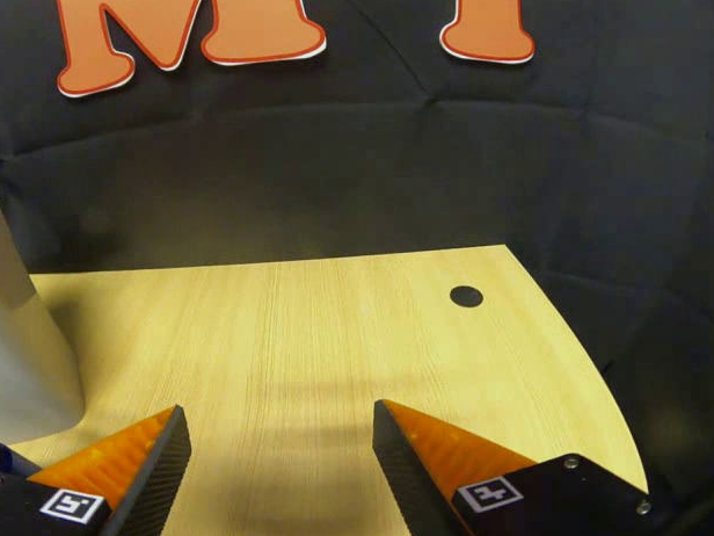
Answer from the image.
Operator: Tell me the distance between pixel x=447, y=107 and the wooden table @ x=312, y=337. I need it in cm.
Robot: 40.3 centimetres.
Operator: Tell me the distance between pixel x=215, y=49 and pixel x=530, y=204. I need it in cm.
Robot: 55.8 centimetres.
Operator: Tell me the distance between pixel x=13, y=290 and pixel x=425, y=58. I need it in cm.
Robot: 58.6 centimetres.
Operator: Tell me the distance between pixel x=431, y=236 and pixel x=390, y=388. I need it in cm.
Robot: 30.1 centimetres.
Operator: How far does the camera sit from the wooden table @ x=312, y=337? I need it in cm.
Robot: 50.3 centimetres.
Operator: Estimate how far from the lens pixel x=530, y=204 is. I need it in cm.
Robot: 60.0 centimetres.
